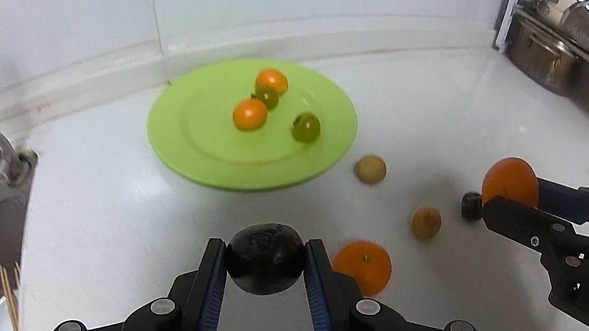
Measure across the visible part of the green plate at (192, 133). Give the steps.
True span ≈ 21.5 cm
Opposite edges: (147, 124), (356, 124)
Apparent span = 356 − 147 = 209 px
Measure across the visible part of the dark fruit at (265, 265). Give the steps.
True span ≈ 2.6 cm
Opposite edges: (260, 224), (270, 294)
Apparent span = √((270 − 260)² + (294 − 224)²) = 71 px
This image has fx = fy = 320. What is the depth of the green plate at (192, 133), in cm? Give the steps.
Distance from the camera = focal length × true span / apparent span = 320 × 21.5 / 209 = 32.9 cm
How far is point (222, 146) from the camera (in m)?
0.306
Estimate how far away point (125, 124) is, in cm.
34.2
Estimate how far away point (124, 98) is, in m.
0.380
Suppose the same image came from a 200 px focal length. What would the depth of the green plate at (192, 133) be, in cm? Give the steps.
Distance from the camera = focal length × true span / apparent span = 200 × 21.5 / 209 = 20.6 cm
